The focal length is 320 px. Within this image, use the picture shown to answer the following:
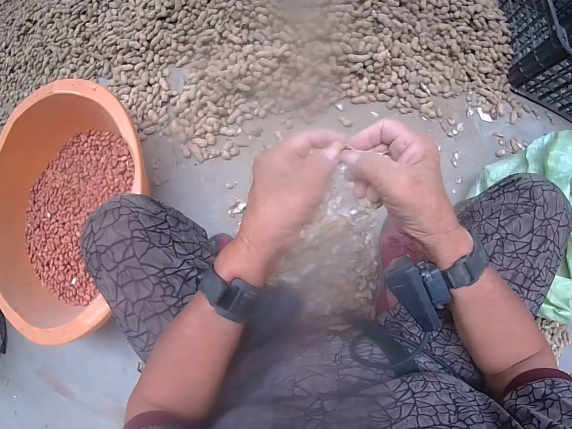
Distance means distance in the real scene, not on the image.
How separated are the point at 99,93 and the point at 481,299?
65.8cm

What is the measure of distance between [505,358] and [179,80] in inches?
32.16

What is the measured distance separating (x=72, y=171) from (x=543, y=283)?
0.885 m

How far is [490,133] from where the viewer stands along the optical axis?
66.9cm

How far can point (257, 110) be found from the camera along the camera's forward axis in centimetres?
67.7

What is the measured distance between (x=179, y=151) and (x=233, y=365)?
522 mm

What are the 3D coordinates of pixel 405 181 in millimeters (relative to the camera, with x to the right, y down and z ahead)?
(91, -26, 234)

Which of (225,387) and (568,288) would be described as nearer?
(225,387)

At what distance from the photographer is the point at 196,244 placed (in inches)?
12.94

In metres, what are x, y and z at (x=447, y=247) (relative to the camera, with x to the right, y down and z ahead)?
(0.135, 0.026, 0.247)

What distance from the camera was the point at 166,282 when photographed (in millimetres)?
277

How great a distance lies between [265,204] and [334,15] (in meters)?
0.561

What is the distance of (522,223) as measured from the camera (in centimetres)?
27.7

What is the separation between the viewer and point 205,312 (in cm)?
25.2

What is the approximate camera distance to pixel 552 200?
0.853 feet

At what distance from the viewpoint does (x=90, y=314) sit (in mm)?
442

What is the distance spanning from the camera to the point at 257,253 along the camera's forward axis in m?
0.253

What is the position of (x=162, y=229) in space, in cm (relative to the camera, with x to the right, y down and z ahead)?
(-11.7, 1.3, 29.0)

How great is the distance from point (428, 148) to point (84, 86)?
2.013 feet
